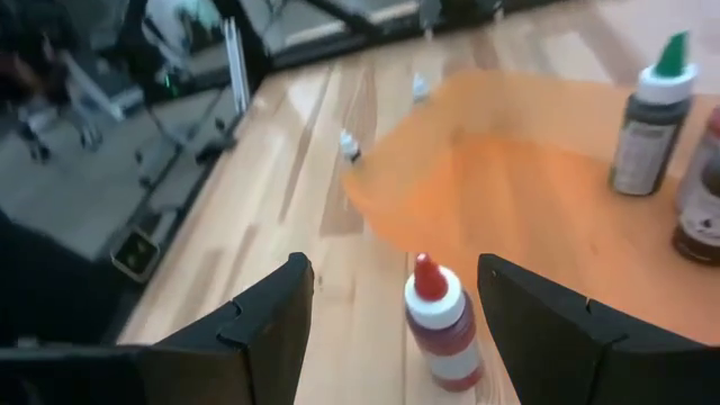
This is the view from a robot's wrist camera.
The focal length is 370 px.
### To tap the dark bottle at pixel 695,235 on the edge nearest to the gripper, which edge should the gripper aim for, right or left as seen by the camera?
left

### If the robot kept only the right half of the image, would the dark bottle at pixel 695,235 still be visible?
yes

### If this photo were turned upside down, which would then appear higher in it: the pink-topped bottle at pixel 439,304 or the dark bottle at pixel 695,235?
the pink-topped bottle

